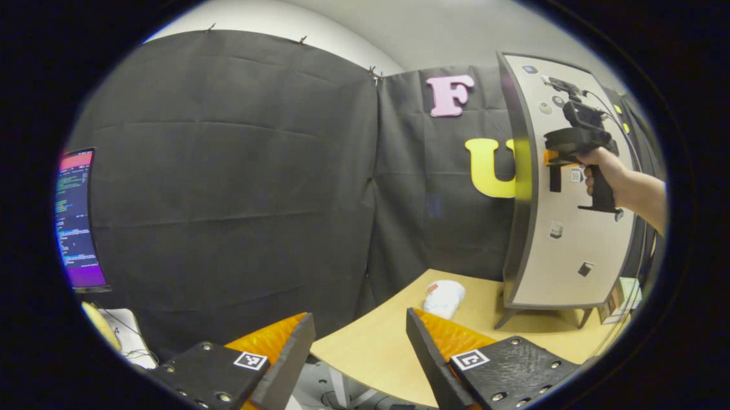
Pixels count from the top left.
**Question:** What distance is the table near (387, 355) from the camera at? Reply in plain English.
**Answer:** Roughly 0.386m from the viewpoint.

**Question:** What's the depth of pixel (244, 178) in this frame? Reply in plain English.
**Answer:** 0.716m or so.

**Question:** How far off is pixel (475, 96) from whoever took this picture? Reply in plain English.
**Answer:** 0.873m or so.

